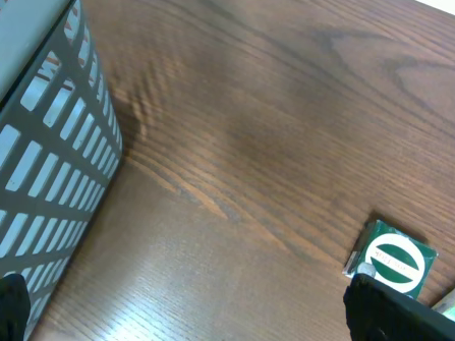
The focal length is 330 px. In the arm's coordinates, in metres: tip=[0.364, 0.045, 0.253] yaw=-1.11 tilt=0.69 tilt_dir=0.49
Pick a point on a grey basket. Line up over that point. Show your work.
Grey basket: pixel (10, 164)
Going straight down, the gripper lands at: (187, 266)
Gap right in the picture ≈ -0.080 m
Gap up in the picture ≈ 0.051 m
Picture right, in the arm's axes = (cos(yaw), sin(yaw)) = (cos(-1.11), sin(-1.11)) = (0.445, -0.896)
Picture up, in the arm's axes = (-sin(yaw), cos(yaw)) = (0.896, 0.445)
Move = gap right × picture right + gap up × picture up = -0.080 × (0.445, -0.896) + 0.051 × (0.896, 0.445) = (0.010, 0.094) m
Goal = tip + move = (0.364, 0.045) + (0.010, 0.094) = (0.374, 0.139) m
Distance to move = √(0.010² + 0.094²) = 0.095 m
Lined up already (within 0.02 m)? 0.095 ≥ 0.02, so no
